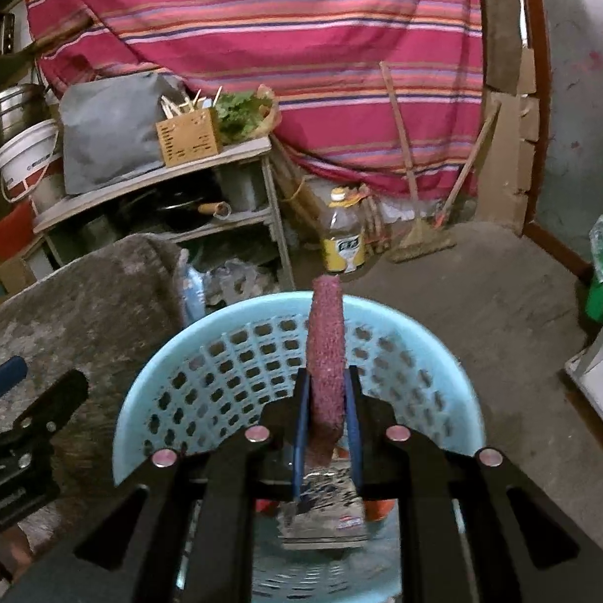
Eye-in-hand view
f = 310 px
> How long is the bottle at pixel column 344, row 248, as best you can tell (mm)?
approximately 304 millimeters
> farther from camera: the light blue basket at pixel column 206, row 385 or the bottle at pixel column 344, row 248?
the bottle
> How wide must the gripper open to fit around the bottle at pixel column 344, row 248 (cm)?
approximately 13.1 centimeters
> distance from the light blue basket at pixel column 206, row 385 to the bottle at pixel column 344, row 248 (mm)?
approximately 840 millimeters
